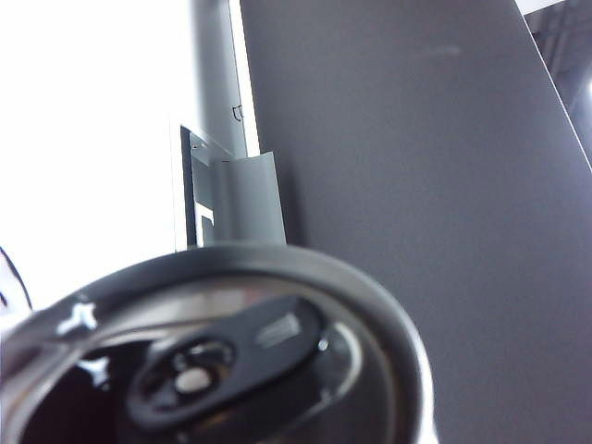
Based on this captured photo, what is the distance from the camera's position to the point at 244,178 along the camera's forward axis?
1.514 feet

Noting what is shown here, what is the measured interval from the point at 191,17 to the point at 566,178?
1.431 feet

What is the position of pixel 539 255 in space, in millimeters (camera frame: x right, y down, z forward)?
(209, 31, 371)

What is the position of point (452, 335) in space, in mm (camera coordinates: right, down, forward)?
(135, 102, 378)

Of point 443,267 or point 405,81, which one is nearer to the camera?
point 443,267

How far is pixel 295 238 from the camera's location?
1.514 feet

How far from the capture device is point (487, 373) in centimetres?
36.0

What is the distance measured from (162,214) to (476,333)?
28.9cm

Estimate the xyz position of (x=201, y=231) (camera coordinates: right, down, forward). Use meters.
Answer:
(-0.092, 0.010, 0.388)

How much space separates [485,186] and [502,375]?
0.557ft

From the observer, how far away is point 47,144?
25.5 cm

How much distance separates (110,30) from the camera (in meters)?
0.34

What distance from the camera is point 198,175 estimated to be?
40.9cm

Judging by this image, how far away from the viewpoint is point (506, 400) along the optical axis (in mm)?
350

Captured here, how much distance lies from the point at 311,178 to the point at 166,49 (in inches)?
7.79

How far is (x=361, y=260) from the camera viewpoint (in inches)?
16.79

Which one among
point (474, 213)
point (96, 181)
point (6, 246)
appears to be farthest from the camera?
point (474, 213)

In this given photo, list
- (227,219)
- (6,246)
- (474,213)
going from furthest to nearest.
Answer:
1. (227,219)
2. (474,213)
3. (6,246)

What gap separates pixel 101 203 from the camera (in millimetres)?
284

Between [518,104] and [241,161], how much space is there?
0.29 m

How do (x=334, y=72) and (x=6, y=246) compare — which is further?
(x=334, y=72)

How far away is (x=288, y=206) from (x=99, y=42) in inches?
9.42

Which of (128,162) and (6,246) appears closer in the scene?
(6,246)
